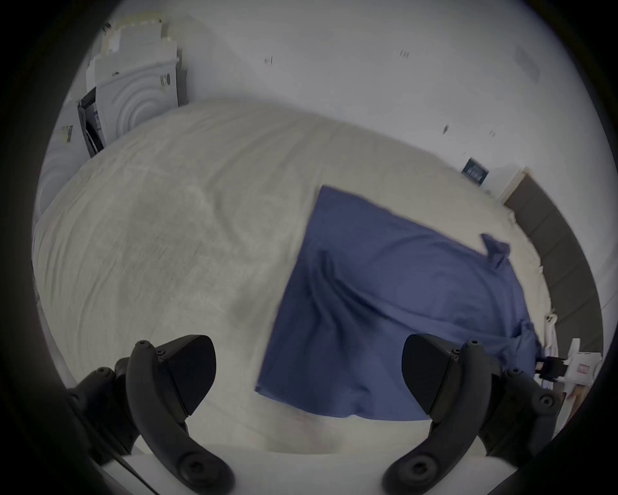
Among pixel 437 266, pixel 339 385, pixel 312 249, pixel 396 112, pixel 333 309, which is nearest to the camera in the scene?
pixel 339 385

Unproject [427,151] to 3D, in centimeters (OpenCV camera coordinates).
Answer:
(62.8, -51.8, 75.5)

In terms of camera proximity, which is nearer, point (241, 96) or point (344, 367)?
point (344, 367)

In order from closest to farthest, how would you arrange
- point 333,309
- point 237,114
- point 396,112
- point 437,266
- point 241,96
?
1. point 333,309
2. point 437,266
3. point 237,114
4. point 396,112
5. point 241,96

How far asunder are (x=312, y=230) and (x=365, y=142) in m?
0.491

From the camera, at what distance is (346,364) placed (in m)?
0.163

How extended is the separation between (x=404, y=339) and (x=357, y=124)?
96.3 centimetres

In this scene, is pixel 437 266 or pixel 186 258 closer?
pixel 186 258

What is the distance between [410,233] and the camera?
0.293 meters

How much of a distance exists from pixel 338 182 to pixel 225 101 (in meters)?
0.925

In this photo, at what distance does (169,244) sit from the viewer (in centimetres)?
20.1

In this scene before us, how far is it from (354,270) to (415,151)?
0.752 metres

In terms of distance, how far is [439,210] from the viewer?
0.377 meters

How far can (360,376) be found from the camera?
0.518 ft

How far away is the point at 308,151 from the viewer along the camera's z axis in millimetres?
404

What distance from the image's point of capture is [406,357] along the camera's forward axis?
80 mm

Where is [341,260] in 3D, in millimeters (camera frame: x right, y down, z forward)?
(41, 17, 235)

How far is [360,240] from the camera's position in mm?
259

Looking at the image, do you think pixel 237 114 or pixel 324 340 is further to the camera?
pixel 237 114

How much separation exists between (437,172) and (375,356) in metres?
0.706

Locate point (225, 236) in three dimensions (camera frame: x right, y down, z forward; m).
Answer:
(-0.111, -0.016, 0.225)

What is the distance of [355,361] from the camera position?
16.7 centimetres

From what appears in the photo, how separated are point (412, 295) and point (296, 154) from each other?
36.4cm
